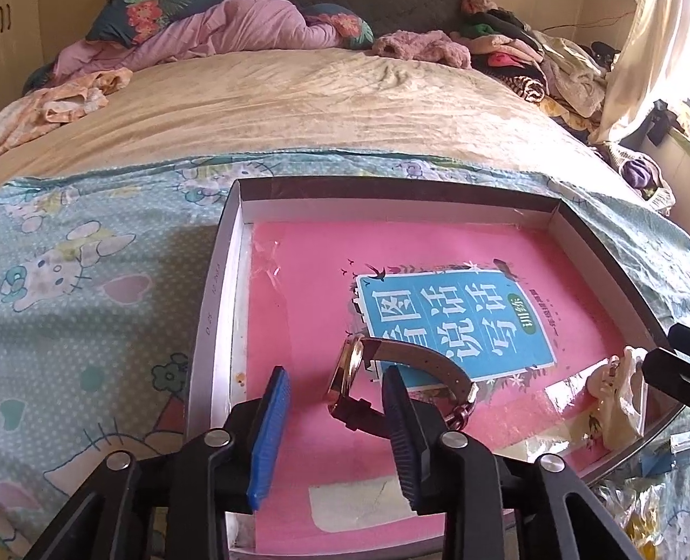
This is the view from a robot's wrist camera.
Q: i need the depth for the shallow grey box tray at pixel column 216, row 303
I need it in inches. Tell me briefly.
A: Looks like 6.1 inches.
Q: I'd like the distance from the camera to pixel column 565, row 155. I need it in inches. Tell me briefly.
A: It's 21.3 inches away.
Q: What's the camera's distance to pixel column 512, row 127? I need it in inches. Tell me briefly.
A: Depth: 23.2 inches.
